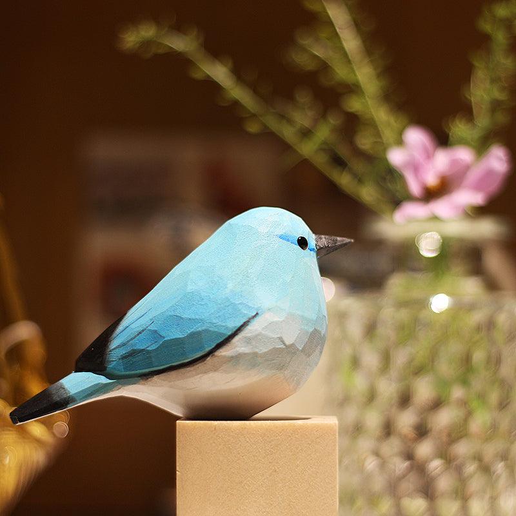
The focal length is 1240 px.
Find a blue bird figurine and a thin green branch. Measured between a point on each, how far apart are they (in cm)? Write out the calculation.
Blue bird figurine: pixel (214, 326), depth: about 34.0 cm
Thin green branch: pixel (255, 109), depth: about 45.8 cm
Offset across the image: about 7.5 cm
Depth offset = 45.8 - 34.0 = 11.8 cm
Distance = sqrt(offset across the image^2 + depth offset^2) = sqrt(7.5^2 + 11.8^2) = 14.0 cm
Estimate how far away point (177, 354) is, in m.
0.34
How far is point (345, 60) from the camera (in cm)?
47.2
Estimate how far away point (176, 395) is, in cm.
35.0
